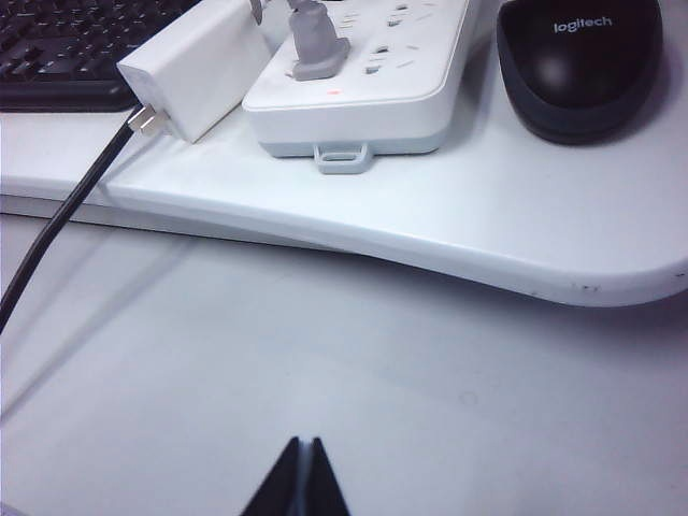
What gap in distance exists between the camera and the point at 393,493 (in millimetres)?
176

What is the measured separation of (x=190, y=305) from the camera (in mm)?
258

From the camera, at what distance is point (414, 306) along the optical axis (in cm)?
22.7

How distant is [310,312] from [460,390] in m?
0.08

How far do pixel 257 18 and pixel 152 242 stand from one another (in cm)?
14.2

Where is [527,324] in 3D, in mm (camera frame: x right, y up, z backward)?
(76, -29, -209)

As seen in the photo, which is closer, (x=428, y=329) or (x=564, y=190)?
(x=564, y=190)

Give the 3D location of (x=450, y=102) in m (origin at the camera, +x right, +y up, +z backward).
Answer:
(0.041, 0.062, -0.198)

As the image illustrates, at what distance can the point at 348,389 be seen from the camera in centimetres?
20.6

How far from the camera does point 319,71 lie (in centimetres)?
20.9

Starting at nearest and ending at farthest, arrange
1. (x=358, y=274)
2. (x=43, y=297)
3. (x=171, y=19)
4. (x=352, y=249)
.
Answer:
(x=352, y=249), (x=358, y=274), (x=43, y=297), (x=171, y=19)

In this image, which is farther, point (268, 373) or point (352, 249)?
point (268, 373)

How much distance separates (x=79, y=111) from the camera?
1.021 ft

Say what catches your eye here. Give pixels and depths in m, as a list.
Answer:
- socket [367, 91]: 0.197 m
- black mouse [579, 59]: 0.178 m
- white charger [197, 68]: 0.243 m
- grey ribbed plug [312, 43]: 0.206 m

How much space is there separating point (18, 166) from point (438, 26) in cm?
24.5

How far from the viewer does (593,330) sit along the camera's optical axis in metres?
0.20

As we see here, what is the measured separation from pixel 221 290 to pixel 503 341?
144 millimetres

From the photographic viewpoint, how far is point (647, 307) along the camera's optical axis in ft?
0.67
